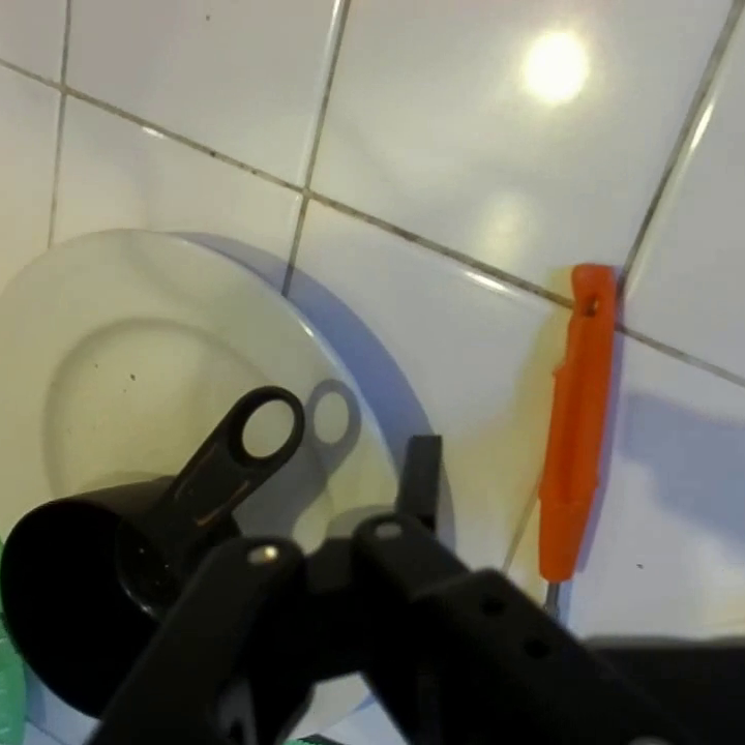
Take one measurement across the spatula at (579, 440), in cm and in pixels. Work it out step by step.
Real size ≈ 1.6 cm
Edges: (548, 436), (600, 443)
Size in the image = √((600 - 548)² + (443 - 436)²) = 52 px
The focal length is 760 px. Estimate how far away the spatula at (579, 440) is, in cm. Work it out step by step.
Distance from the camera = focal length · real size / size in the image = 760 · 1.6 / 52 = 23.4 cm
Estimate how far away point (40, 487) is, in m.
0.327
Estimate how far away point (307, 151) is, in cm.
25.6
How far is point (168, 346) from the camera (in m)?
0.285
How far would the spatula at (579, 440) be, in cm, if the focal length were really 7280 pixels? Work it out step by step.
Distance from the camera = focal length · real size / size in the image = 7280 · 1.6 / 52 = 224.0 cm
